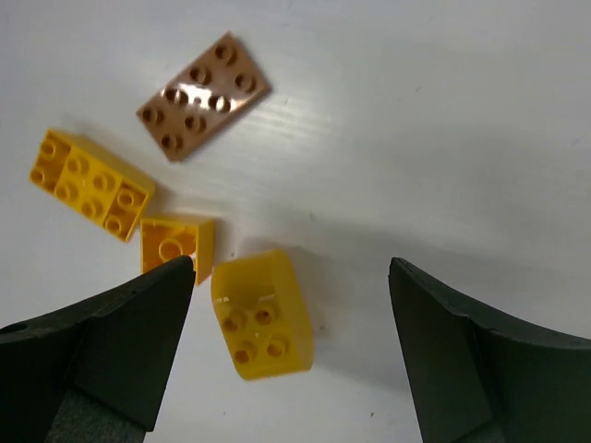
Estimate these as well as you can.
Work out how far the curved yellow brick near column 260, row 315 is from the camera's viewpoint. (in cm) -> 16.3 centimetres
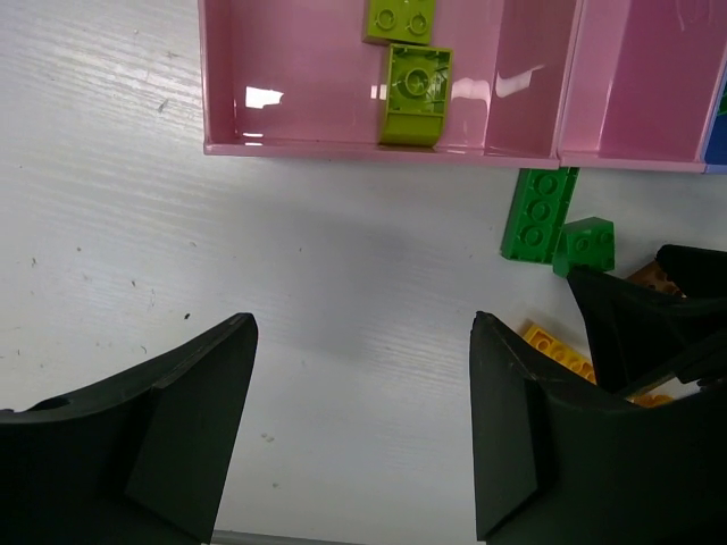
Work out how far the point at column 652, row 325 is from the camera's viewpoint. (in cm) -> 20.9 centimetres
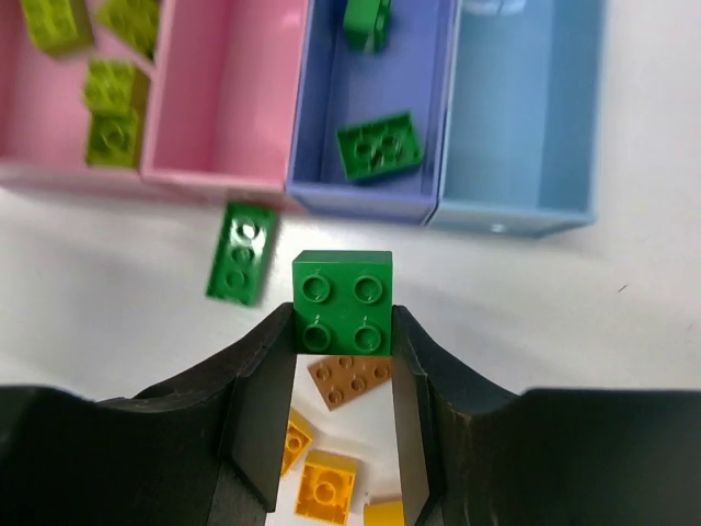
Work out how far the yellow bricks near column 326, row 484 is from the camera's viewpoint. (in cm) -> 25.2 centimetres
